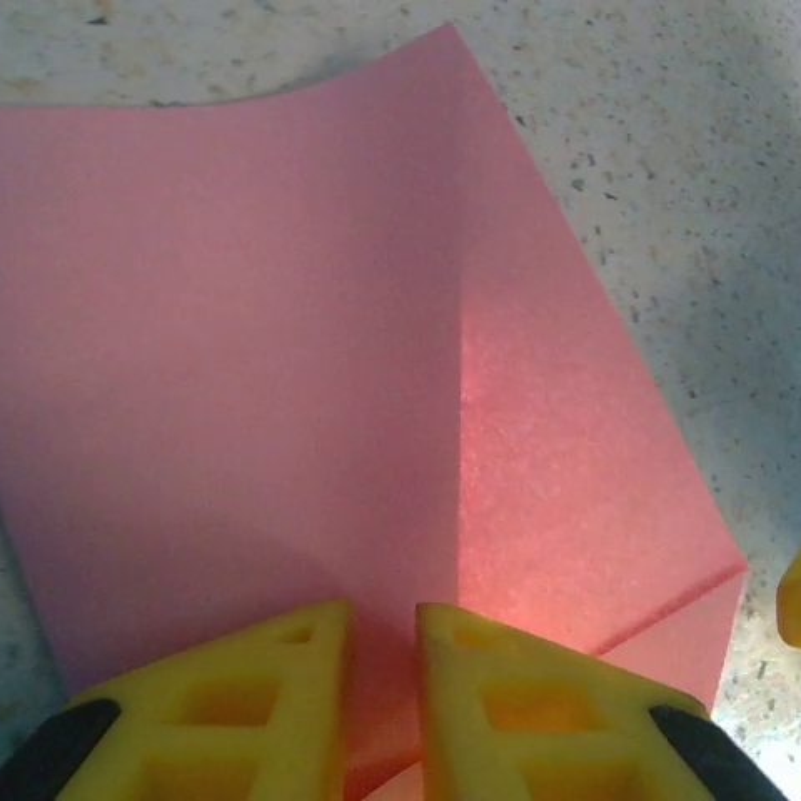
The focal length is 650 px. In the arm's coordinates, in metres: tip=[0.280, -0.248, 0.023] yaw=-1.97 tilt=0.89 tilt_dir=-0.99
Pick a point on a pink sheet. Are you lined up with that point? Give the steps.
Pink sheet: pixel (197, 307)
Spot straight below the gripper: (349, 631)
Error right in the picture ≈ -0.027 m
Error up in the picture ≈ 0.047 m
Picture right, in the arm's axes = (cos(yaw), sin(yaw)) = (cos(-1.97), sin(-1.97)) = (-0.389, -0.921)
Picture up, in the arm's axes = (-sin(yaw), cos(yaw)) = (0.921, -0.389)
Move = error right · picture right + error up · picture up = -0.027 · (-0.389, -0.921) + 0.047 · (0.921, -0.389) = (0.054, 0.007) m
Target = tip + move = (0.280, -0.248) + (0.054, 0.007) = (0.334, -0.241) m
Distance to move = √(0.054² + 0.007²) = 0.054 m
Lined up (within 0.02 m)? 0.054 ≥ 0.02, so no
